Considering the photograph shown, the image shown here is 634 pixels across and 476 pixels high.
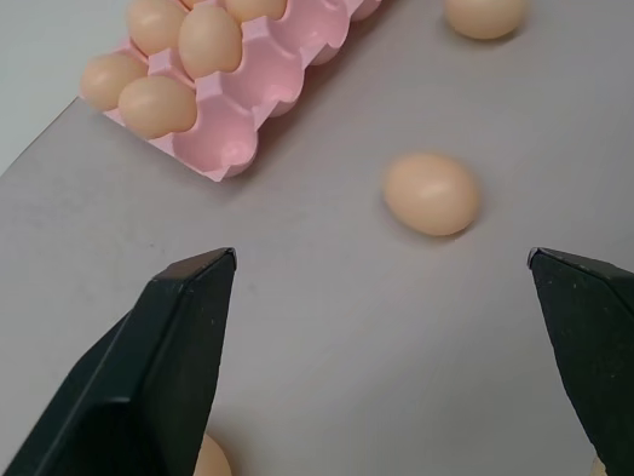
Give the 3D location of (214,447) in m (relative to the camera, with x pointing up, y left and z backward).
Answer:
(-0.089, 0.043, -0.201)

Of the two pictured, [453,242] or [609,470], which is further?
[453,242]

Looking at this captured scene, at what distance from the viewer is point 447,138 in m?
0.26

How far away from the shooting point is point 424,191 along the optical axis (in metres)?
0.21

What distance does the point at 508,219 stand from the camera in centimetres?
23.1

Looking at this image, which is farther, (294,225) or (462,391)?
(294,225)

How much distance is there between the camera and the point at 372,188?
25.8cm

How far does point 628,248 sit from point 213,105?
0.23 meters

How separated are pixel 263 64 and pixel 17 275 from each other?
0.20 metres

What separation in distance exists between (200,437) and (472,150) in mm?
216

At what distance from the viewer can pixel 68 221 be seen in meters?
0.30

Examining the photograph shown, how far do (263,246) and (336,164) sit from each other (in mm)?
63

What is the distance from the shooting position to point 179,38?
28.5cm

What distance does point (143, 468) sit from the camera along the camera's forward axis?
2.61 inches

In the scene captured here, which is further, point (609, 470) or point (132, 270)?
point (132, 270)

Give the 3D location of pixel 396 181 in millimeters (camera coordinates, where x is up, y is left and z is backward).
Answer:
(27, -37, -223)

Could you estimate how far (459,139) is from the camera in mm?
258

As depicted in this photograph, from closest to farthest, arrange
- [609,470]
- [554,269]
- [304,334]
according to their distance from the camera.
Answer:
[609,470]
[554,269]
[304,334]

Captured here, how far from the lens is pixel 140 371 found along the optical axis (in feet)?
0.21

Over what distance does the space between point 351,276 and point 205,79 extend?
0.14 metres

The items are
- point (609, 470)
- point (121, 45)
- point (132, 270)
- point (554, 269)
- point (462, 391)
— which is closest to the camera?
point (609, 470)

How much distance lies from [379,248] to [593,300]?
0.16 meters

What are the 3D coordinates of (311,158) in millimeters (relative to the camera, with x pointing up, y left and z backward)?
(47, 3, -279)
